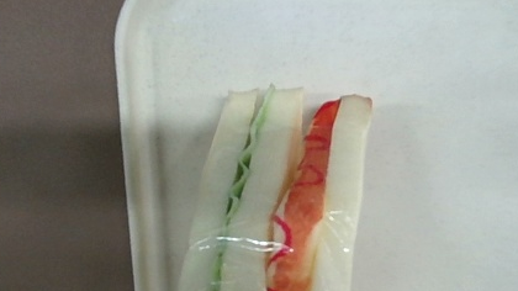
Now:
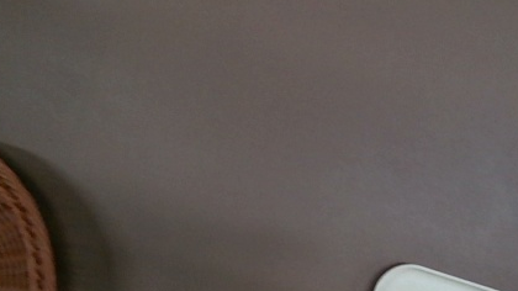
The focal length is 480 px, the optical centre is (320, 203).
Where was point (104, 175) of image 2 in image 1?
out of view
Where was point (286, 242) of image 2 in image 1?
out of view
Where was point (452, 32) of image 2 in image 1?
out of view
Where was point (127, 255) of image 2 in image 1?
out of view
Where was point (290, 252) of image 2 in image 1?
out of view
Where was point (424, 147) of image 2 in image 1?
out of view
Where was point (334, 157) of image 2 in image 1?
out of view
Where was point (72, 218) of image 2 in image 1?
out of view
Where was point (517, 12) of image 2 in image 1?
out of view
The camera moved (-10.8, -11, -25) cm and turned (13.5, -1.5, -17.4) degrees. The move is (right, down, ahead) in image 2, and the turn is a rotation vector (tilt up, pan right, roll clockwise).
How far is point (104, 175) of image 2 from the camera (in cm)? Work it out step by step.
Same point in image 1: out of view, so can't triangulate
Depth by eye ≈ 44.2 cm
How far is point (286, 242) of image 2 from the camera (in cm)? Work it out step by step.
Same point in image 1: out of view, so can't triangulate
Depth by eye ≈ 44.4 cm
